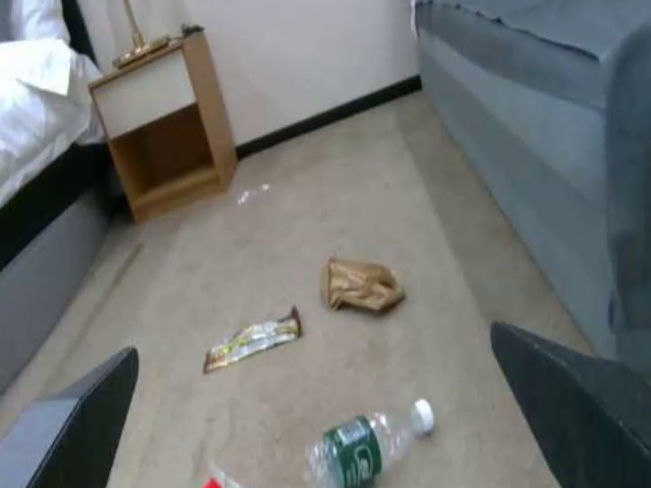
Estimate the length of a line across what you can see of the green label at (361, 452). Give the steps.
Physical size: about 5.1 cm
Opposite edges: (339, 461), (378, 446)
Apparent size = sqrt((378 - 339)^2 + (461 - 446)^2) = 42 px
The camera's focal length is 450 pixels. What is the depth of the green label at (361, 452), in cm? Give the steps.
Depth = focal length * physical size / apparent size = 450 * 5.1 / 42 = 54.6 cm
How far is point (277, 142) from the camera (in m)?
1.960
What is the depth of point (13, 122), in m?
1.254
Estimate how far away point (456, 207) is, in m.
1.017
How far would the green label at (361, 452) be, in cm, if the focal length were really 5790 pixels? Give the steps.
Depth = focal length * physical size / apparent size = 5790 * 5.1 / 42 = 703.1 cm
